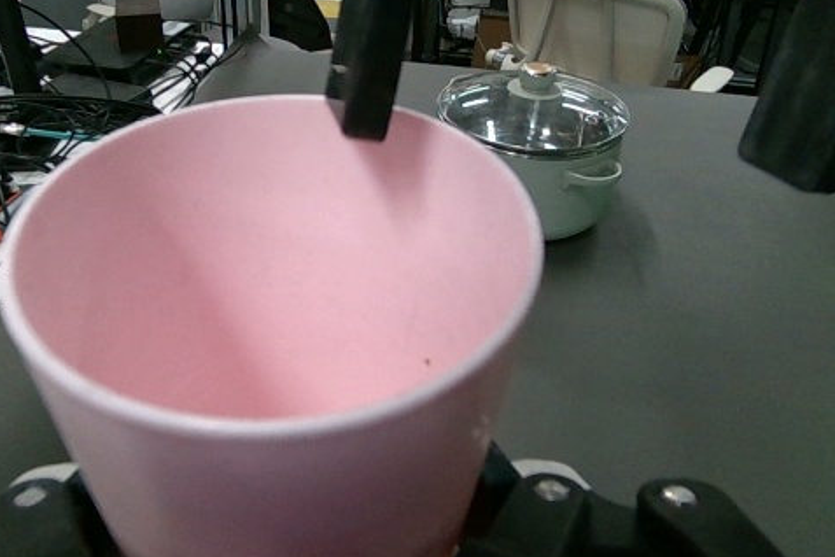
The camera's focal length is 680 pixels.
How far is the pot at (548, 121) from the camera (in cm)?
87.7
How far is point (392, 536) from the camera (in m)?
0.091
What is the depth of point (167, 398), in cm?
13.2
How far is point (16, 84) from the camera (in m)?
0.992
